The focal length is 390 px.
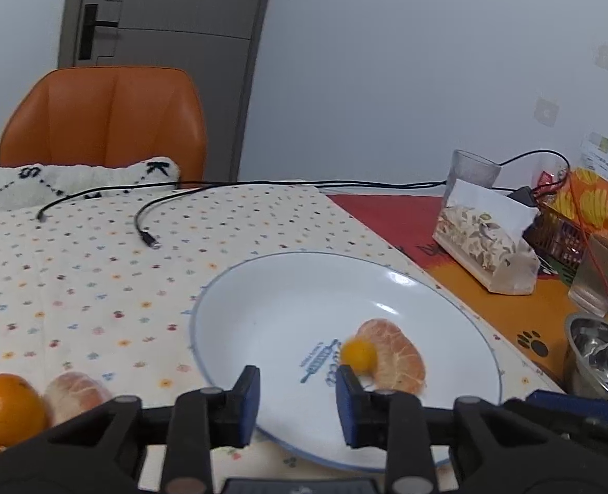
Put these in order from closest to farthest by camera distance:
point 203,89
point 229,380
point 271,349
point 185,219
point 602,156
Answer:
point 229,380, point 271,349, point 185,219, point 602,156, point 203,89

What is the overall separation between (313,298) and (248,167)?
1.586 metres

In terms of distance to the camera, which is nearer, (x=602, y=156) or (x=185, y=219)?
(x=185, y=219)

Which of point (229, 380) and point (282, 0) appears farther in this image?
point (282, 0)

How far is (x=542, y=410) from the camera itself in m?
0.128

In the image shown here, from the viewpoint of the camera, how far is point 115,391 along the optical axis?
0.203 meters

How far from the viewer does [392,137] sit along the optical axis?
1.088m

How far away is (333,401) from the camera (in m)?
0.229

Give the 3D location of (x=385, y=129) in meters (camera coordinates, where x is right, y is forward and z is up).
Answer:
(0.242, 1.104, 0.353)

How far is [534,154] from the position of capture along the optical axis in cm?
72.8

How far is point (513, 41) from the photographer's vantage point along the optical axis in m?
0.718

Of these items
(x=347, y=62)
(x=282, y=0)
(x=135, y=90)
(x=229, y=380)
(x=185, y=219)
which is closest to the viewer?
(x=229, y=380)

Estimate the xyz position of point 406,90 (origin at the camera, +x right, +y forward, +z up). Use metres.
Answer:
(0.290, 1.013, 0.450)

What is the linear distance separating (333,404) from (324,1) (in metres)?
1.436

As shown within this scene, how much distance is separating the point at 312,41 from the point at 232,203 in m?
1.106

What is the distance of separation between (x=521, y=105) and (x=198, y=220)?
74.9cm

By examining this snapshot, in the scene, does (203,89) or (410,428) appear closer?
(410,428)

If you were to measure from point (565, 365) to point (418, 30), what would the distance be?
38.44 inches

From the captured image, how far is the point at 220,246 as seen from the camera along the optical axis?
0.387 meters

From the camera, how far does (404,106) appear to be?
103.0cm

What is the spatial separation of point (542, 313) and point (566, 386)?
153 mm

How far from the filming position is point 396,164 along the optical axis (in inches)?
42.80

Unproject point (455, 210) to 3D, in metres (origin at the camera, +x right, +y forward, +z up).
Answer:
(0.205, 0.495, 0.052)
